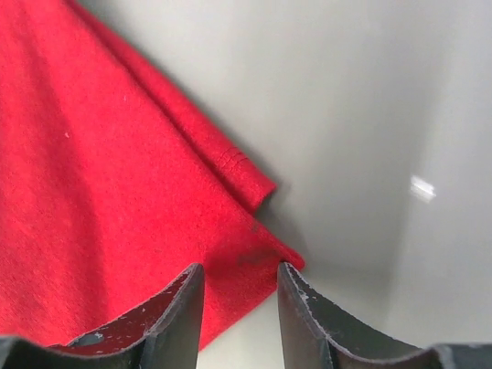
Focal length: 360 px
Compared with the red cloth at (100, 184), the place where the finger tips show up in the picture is lower.
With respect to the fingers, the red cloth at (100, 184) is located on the left.
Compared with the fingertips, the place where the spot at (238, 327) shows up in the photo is lower.
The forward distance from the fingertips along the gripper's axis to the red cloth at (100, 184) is 4.2 cm.
